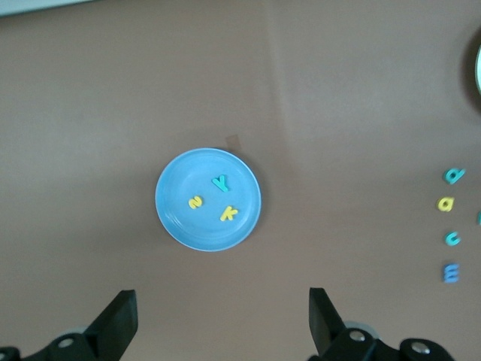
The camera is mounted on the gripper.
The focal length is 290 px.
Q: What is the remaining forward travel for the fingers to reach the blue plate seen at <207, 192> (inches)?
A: Around 15.7 in to go.
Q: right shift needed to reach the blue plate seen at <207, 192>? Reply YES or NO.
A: NO
